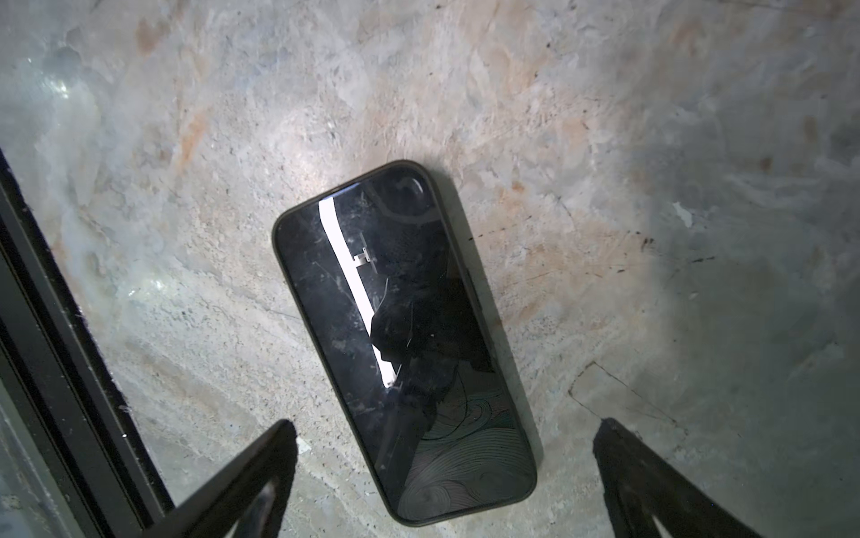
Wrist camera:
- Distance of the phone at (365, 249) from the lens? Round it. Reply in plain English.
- 13 centimeters.
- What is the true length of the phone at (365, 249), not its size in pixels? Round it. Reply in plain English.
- Estimated 15 centimeters.
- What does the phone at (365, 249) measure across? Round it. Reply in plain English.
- That'd be about 7 centimeters.
